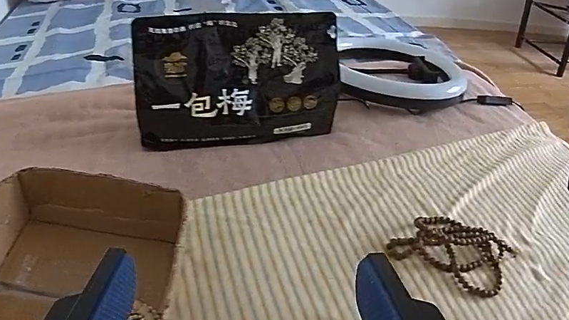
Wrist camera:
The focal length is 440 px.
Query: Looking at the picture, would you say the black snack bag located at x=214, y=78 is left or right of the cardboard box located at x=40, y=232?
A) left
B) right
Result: B) right
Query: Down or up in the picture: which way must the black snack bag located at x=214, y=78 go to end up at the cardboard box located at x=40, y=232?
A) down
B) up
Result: A) down
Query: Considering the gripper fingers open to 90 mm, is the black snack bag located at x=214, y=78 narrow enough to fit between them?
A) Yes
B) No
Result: B) No
